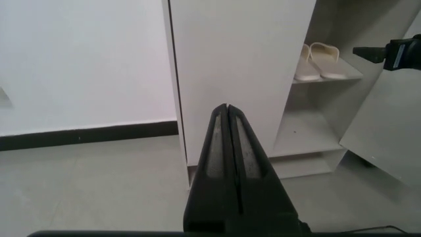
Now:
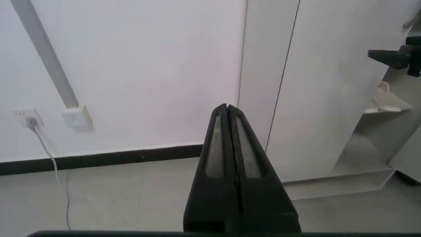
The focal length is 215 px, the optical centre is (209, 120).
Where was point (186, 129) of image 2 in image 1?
[120, 105]
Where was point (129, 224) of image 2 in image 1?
[47, 210]
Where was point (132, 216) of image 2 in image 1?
[52, 201]
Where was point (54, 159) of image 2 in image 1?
out of view
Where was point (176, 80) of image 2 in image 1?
[95, 45]
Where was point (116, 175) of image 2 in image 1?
[46, 157]
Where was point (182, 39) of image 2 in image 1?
out of view
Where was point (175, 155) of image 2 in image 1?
[113, 135]
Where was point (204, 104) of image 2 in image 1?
[134, 75]
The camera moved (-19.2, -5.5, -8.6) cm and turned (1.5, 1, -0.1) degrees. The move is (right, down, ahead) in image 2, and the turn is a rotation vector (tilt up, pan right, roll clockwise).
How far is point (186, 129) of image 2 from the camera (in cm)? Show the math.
In image 1: (120, 105)
Lens distortion: small
Without the rotation = (120, 105) rotated by (-1.5, -1, 0.1) degrees = (116, 110)
Parallax in x = 116 - 186 = -70 px
Pixels from centre = 116 - 209 = -93 px
Depth = (focal length · move right - pixels from centre · move ahead) / parallax = (215 · (-19.2) - (-93) · (-8.6)) / (-70) = (-4128 - 799.8) / (-70) = -4927.8 / (-70) = 70.4 cm
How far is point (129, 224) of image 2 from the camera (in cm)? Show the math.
In image 1: (47, 210)
Lens distortion: small
Without the rotation = (47, 210) rotated by (-1.5, -1, 0.1) degrees = (39, 218)
Parallax in x = 39 - 129 = -90 px
Pixels from centre = 39 - 209 = -170 px
Depth = (focal length · move right - pixels from centre · move ahead) / parallax = (215 · (-19.2) - (-170) · (-8.6)) / (-90) = (-4128 - 1462) / (-90) = -5590 / (-90) = 62.1 cm
